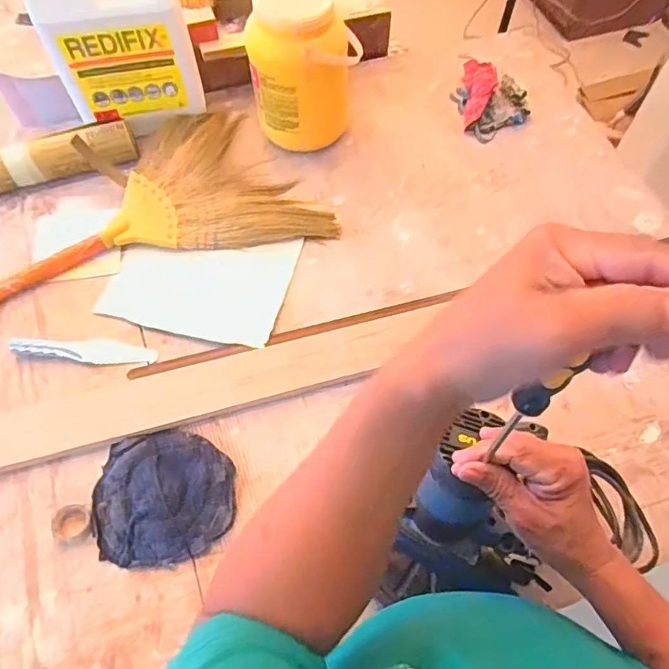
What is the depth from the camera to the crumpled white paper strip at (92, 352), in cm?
73.2
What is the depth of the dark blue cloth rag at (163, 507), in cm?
63.7
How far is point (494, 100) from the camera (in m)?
0.968
